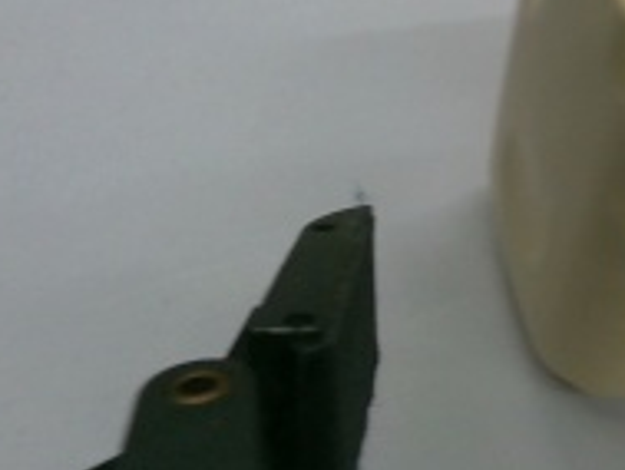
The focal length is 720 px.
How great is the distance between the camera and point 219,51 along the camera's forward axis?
267 mm

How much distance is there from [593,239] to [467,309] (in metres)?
0.069

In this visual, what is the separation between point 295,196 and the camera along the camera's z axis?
22.8cm

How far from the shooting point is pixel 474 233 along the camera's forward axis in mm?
216

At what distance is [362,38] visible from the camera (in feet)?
0.880

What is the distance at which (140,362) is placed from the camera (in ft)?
0.656

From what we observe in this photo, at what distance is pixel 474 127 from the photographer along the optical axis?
240 millimetres

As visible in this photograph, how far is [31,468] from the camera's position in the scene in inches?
7.34

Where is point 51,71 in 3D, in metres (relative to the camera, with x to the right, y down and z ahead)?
(-0.087, -0.056, 0.265)

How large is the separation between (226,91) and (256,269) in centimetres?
7.4

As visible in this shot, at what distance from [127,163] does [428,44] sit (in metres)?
0.114

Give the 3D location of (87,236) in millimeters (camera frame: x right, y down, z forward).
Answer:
(-63, 0, 224)

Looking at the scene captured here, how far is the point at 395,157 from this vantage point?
0.234 m

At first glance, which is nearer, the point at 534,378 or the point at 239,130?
the point at 534,378

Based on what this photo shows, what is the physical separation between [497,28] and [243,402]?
0.769ft

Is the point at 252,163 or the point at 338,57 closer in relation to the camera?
the point at 252,163

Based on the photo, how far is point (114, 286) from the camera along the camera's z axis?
0.701ft

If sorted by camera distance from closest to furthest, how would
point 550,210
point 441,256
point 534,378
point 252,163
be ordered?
point 550,210
point 534,378
point 441,256
point 252,163

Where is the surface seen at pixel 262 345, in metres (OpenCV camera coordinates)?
(-0.005, 0.011, 0.075)

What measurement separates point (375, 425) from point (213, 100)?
4.96 inches

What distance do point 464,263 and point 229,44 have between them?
12.2cm

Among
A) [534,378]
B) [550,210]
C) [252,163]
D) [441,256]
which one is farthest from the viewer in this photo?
[252,163]

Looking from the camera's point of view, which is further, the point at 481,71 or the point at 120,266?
the point at 481,71
